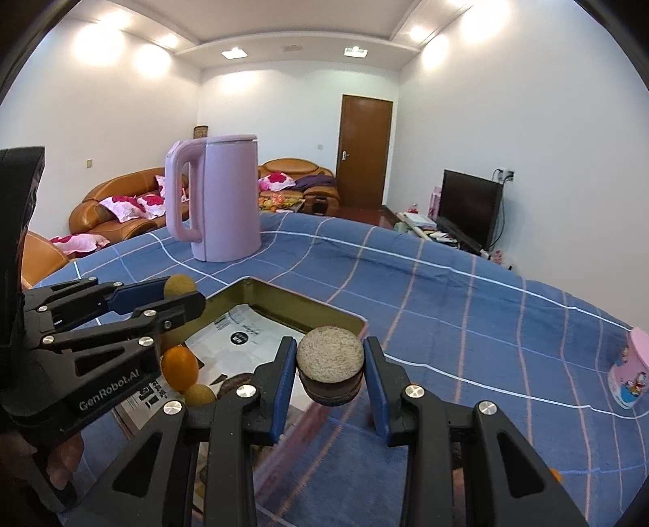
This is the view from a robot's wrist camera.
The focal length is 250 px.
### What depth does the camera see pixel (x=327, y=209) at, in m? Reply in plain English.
Pixel (x=327, y=209) sits 3.17 meters from the camera.

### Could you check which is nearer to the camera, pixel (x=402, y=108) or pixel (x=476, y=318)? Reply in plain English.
Of pixel (x=476, y=318) and pixel (x=402, y=108), the one nearer the lens is pixel (x=476, y=318).

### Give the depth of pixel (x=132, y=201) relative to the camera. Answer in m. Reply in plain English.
From the lens, pixel (x=132, y=201) is about 1.71 meters away.

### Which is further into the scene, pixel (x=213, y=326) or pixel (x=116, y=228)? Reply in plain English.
As for pixel (x=213, y=326) and pixel (x=116, y=228), the farther away is pixel (x=116, y=228).

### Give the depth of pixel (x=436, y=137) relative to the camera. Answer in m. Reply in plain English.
Pixel (x=436, y=137) appears at a camera distance of 2.18 meters.

